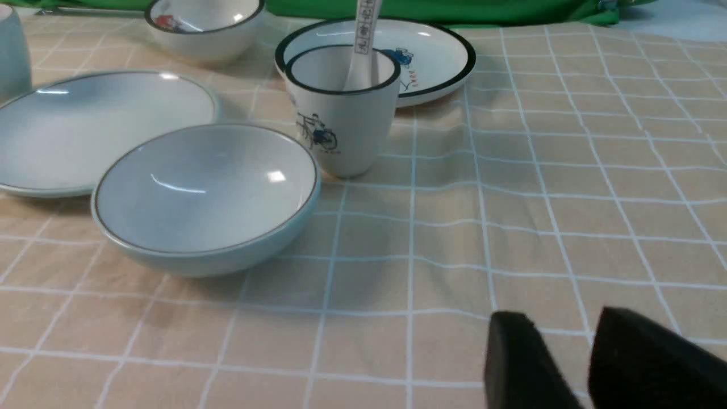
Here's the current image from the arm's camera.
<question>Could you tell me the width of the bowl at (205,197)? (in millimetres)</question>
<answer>It measures about 123 millimetres.</answer>
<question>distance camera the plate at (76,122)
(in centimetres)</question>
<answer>About 42.3 centimetres from the camera.</answer>
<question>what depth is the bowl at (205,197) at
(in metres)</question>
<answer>Somewhere near 0.355 metres.</answer>
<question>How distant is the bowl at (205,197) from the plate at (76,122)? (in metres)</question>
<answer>Looks like 0.158 metres.</answer>
